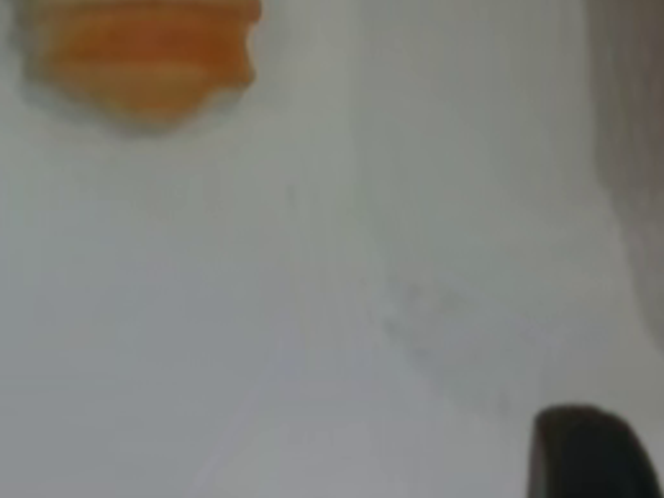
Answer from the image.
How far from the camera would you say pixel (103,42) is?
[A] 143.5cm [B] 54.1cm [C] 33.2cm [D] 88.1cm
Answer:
C
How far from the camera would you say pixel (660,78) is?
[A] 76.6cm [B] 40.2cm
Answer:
B
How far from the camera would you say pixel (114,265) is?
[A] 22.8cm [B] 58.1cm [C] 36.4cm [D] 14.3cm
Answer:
C
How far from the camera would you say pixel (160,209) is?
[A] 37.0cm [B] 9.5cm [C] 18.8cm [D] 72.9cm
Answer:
A
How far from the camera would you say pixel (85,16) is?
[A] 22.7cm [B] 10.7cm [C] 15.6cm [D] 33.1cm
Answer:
D
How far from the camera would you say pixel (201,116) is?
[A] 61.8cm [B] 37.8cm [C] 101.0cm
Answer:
B
